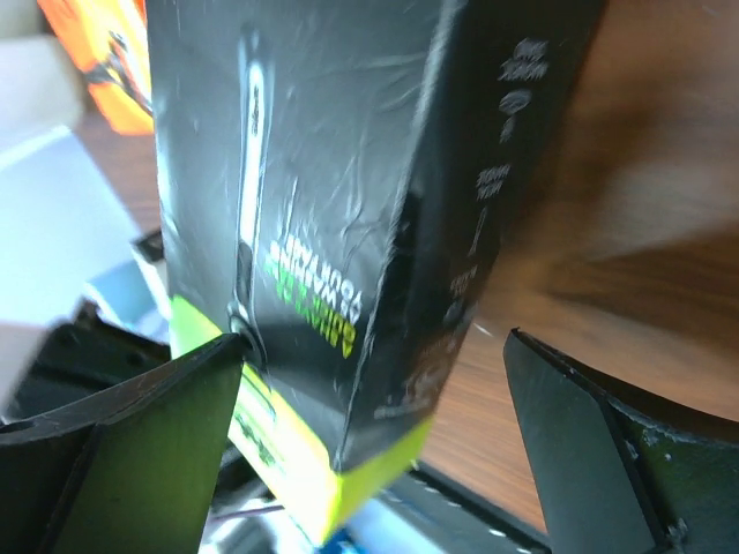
From this vantage point, how far off is the pack at (313, 173)? Give it in mm.
100 millimeters.
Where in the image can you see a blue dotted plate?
Not in frame.
